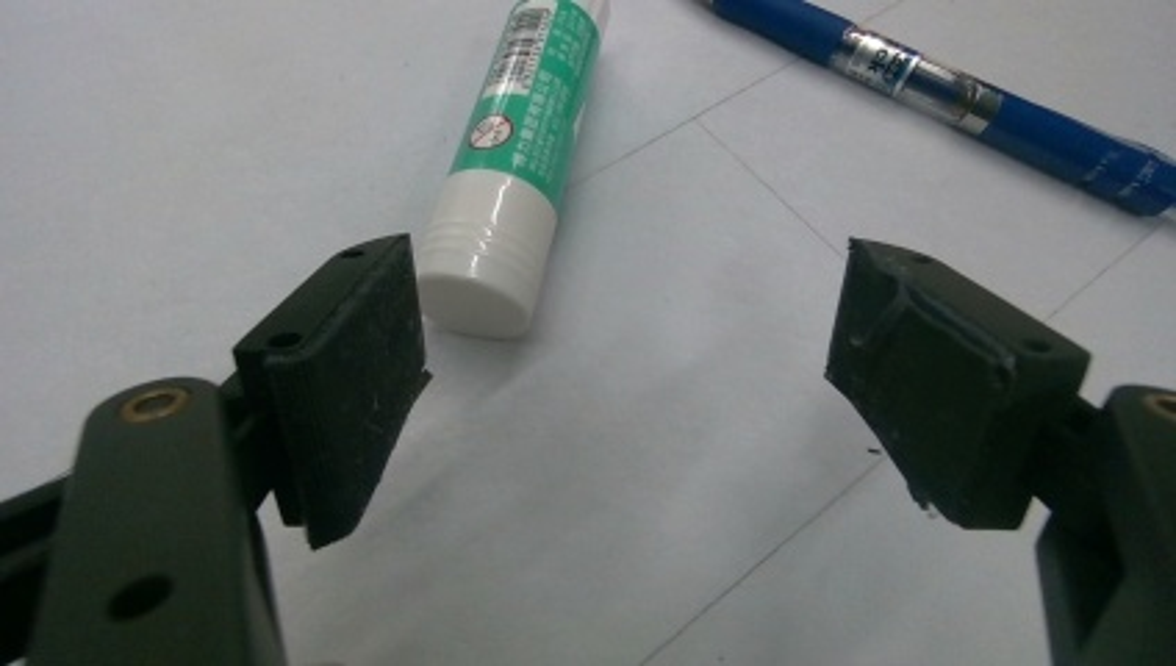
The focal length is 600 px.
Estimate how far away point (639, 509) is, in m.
0.116
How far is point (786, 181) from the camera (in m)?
0.151
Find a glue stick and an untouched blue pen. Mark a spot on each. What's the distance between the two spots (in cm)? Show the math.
Glue stick: at (483, 245), depth ~ 11.5 cm
Untouched blue pen: at (1121, 170), depth ~ 14.0 cm
Offset in the image plane ~ 14.6 cm
Depth offset = 14.0 - 11.5 = 2.5 cm
Distance = sqrt(offset in the image plane**2 + depth offset**2) = sqrt(14.6**2 + 2.5**2) = 14.8 cm
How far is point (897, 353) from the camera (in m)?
0.087
